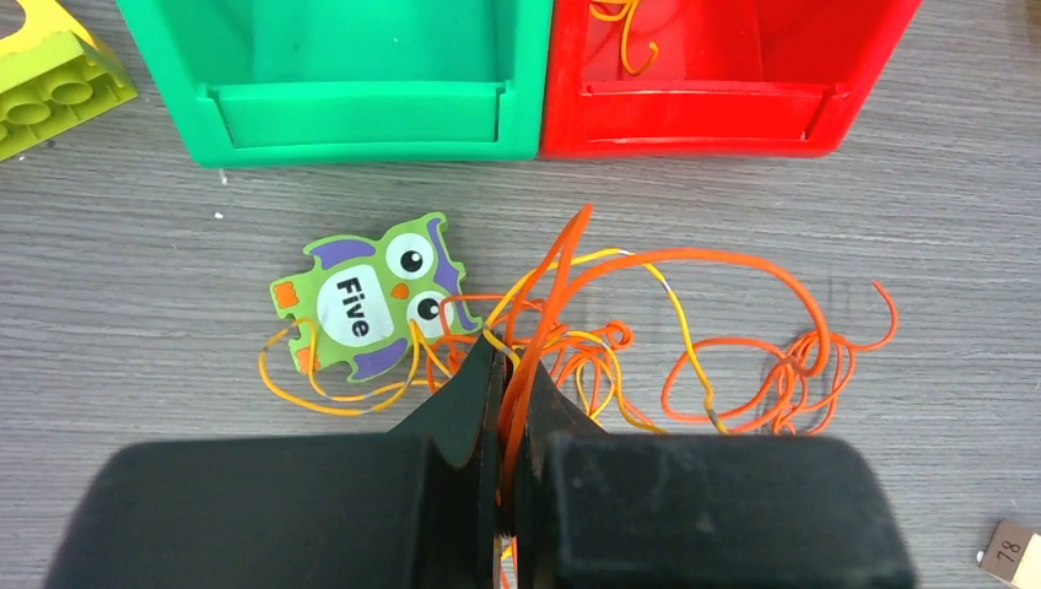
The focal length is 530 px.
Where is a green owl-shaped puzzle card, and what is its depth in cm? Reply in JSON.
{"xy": [377, 285], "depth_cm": 19.6}
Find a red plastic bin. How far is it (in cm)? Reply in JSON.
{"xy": [753, 86], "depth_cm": 19.1}
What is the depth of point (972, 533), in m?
0.238
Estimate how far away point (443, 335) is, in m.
0.198
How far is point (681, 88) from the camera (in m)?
0.186
